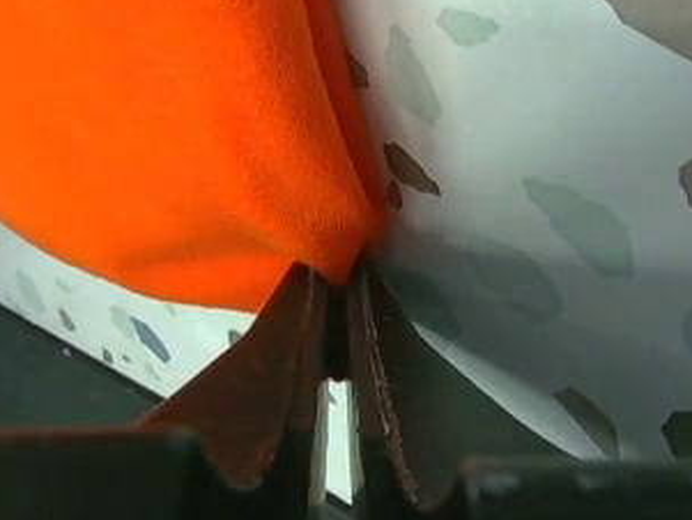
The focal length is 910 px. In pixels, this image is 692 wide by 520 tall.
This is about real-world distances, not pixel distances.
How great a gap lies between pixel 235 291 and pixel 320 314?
57 mm

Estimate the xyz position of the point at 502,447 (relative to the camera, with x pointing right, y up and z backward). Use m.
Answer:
(0.006, -0.007, -0.034)

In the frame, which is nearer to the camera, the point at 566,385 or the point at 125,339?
the point at 566,385

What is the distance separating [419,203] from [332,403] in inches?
1.75

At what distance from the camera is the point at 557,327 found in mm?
126

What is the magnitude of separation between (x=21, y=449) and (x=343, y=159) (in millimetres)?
98

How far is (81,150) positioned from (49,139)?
0.037 feet

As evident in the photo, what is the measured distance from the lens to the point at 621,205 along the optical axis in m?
0.105

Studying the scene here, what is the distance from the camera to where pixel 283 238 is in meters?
0.141

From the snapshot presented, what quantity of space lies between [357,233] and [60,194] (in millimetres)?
81

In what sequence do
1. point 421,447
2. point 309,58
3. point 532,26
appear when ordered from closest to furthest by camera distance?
point 421,447
point 532,26
point 309,58

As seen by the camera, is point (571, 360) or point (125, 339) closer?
point (571, 360)

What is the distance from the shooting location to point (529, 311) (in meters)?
0.129

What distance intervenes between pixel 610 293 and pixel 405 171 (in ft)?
0.109

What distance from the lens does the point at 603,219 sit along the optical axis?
0.108 m

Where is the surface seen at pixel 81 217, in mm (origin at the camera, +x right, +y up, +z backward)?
(-55, 9, -187)

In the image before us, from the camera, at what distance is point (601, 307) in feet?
0.387

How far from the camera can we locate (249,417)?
0.084 m

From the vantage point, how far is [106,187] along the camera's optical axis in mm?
173

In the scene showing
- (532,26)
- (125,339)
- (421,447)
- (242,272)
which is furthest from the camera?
(125,339)

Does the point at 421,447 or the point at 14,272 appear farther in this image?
the point at 14,272

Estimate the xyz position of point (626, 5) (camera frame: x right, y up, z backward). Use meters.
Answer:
(0.028, 0.026, -0.090)

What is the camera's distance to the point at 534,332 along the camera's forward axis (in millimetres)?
130
